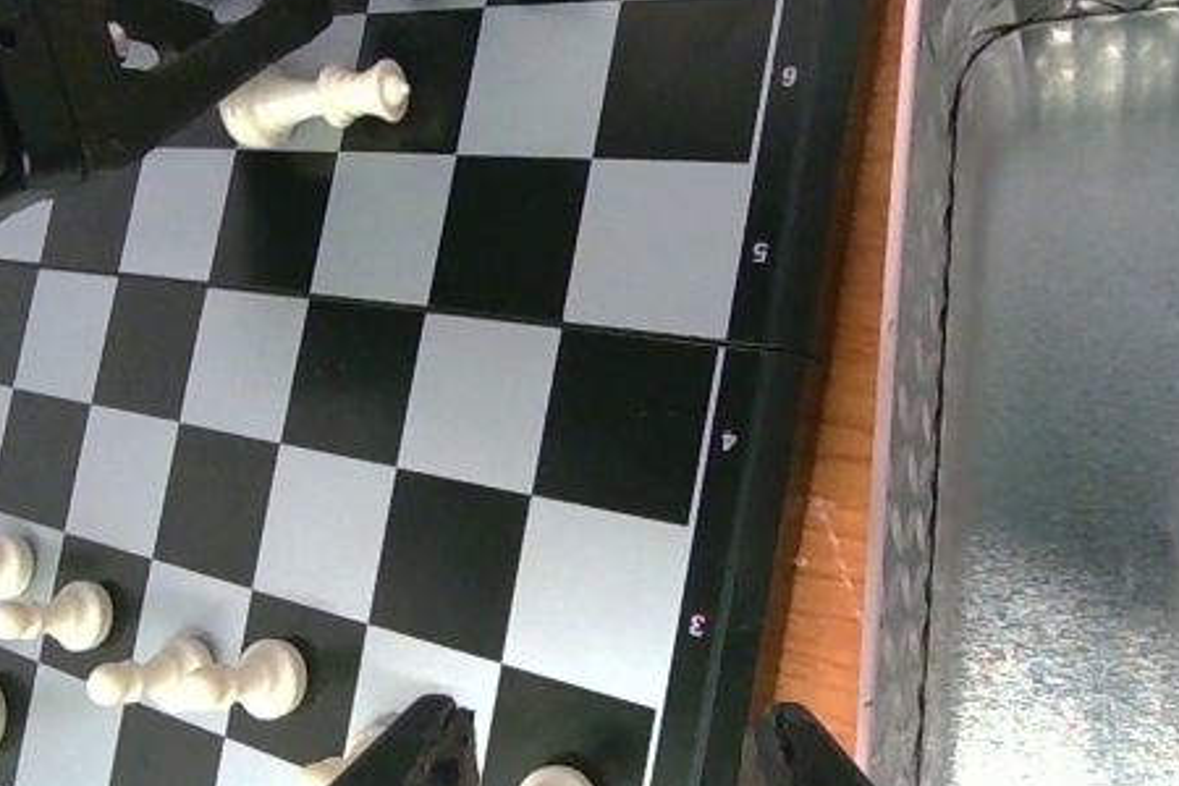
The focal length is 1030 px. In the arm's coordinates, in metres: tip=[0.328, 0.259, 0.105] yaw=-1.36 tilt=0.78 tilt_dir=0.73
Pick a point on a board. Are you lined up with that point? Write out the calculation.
Board: at (428, 399)
Where the gripper would land if it went straight down: (860, 661)
Gap right in the picture ~ -0.078 m
Gap up in the picture ~ 0.049 m
Picture right, in the arm's axes = (cos(yaw), sin(yaw)) = (cos(-1.36), sin(-1.36)) = (0.209, -0.978)
Picture up, in the arm's axes = (-sin(yaw), cos(yaw)) = (0.978, 0.209)
Move = gap right * picture right + gap up * picture up = -0.078 * (0.209, -0.978) + 0.049 * (0.978, 0.209) = (0.032, 0.087) m
Target = tip + move = (0.328, 0.259) + (0.032, 0.087) = (0.360, 0.346) m
Length of the move = sqrt(0.032**2 + 0.087**2) = 0.093 m
Lined up (within 0.02 m)? 0.093 >= 0.02, so no
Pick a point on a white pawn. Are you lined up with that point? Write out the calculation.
White pawn: at (77, 619)
Where the gripper would land if it went straight down: (860, 661)
Gap right in the picture ~ -0.169 m
Gap up in the picture ~ 0.005 m
Picture right, in the arm's axes = (cos(yaw), sin(yaw)) = (cos(-1.36), sin(-1.36)) = (0.209, -0.978)
Picture up, in the arm's axes = (-sin(yaw), cos(yaw)) = (0.978, 0.209)
Move = gap right * picture right + gap up * picture up = -0.169 * (0.209, -0.978) + 0.005 * (0.978, 0.209) = (-0.030, 0.166) m
Target = tip + move = (0.328, 0.259) + (-0.030, 0.166) = (0.298, 0.425) m
Length of the move = sqrt((-0.030)**2 + 0.166**2) = 0.169 m
Lined up (within 0.02 m)? 0.169 >= 0.02, so no
